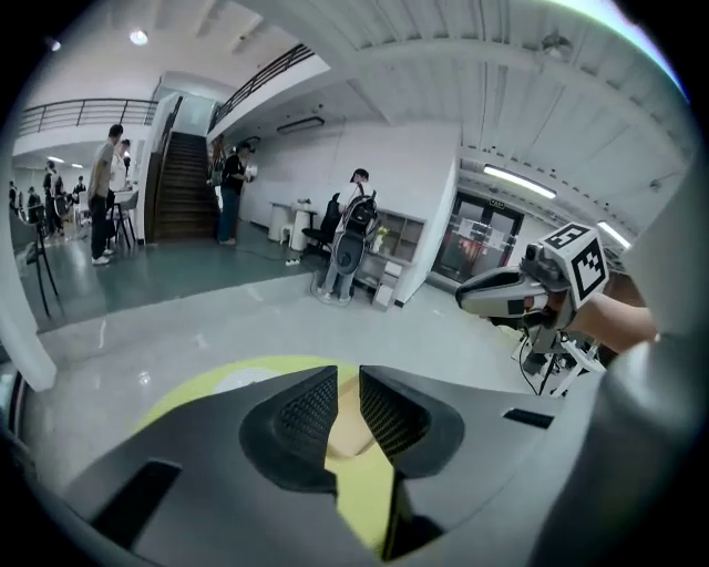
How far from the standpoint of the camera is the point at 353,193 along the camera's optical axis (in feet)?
5.487

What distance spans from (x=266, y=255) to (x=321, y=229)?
3.085 ft

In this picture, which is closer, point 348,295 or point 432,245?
point 348,295

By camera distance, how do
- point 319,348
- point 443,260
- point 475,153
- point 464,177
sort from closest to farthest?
point 319,348 < point 475,153 < point 464,177 < point 443,260

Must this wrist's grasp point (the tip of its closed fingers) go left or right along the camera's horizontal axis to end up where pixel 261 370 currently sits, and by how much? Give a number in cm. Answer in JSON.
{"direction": "left", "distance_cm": 18.8}

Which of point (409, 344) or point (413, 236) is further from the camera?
point (413, 236)

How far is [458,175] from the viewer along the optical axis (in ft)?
8.524

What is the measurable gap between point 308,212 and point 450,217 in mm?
3744

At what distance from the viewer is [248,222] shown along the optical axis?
13.510 feet

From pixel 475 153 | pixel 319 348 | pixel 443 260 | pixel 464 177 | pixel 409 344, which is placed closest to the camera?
pixel 319 348

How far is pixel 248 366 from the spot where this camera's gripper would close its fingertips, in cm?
30.7

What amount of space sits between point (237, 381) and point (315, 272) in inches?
75.20

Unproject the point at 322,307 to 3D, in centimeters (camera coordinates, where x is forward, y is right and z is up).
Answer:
(191.1, -32.9, -26.6)

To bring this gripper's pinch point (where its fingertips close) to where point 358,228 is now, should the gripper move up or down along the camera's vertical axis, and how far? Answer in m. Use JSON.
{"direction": "up", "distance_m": 0.656}

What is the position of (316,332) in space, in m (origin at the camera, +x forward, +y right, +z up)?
(1.492, -0.323, -0.447)

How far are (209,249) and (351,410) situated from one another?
2.564 meters

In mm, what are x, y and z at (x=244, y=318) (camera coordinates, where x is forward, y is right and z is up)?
(1366, -979, -311)

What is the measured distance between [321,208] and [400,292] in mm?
1956

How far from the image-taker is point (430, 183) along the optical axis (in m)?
1.878

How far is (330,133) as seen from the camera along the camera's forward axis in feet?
7.975

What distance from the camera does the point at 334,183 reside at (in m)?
2.581

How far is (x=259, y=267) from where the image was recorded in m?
1.778

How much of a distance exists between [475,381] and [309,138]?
4.620 m

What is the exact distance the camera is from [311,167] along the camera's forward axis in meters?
2.762

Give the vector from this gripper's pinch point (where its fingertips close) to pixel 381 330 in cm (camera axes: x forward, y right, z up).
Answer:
(167.7, 32.6, -45.5)

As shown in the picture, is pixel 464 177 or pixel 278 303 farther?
pixel 464 177

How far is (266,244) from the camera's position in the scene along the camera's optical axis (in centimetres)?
268.9
